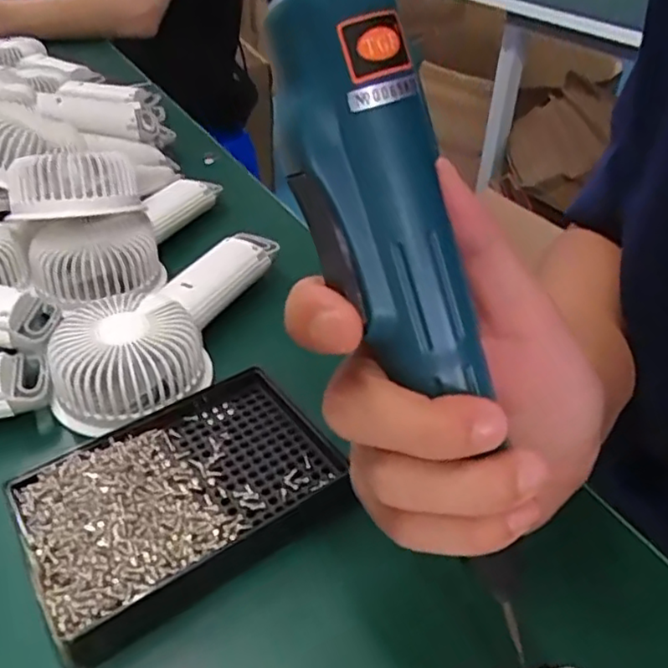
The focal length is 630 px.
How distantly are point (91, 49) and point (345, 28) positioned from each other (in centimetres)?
76.9

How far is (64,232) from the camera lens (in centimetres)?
41.0

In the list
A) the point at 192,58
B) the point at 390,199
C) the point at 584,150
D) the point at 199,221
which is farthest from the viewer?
the point at 584,150

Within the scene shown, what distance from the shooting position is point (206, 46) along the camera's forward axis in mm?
1072

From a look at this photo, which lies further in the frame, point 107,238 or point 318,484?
point 107,238

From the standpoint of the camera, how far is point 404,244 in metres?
0.178

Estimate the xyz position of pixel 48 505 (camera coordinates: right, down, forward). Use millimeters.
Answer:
(-125, 75, 280)

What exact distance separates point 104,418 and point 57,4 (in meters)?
0.740

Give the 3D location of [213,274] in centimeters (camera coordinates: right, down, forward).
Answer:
(-7.8, -3.8, 40.7)

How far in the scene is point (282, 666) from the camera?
0.960ft

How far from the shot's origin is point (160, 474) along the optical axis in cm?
30.2

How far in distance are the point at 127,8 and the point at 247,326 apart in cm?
83.9

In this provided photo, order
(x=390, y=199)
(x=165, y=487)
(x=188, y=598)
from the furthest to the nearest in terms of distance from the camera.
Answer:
(x=165, y=487)
(x=188, y=598)
(x=390, y=199)

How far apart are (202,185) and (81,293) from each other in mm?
158

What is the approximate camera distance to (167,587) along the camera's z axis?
0.840 feet

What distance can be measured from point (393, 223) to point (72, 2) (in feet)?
2.907

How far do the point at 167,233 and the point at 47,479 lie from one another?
9.39 inches

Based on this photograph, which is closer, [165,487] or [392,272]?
[392,272]

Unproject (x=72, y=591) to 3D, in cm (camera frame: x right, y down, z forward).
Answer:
(-10.3, 10.1, 25.2)

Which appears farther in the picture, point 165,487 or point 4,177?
point 4,177

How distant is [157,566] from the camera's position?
26.3 centimetres

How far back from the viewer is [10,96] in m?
0.483

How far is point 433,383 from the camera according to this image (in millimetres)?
189
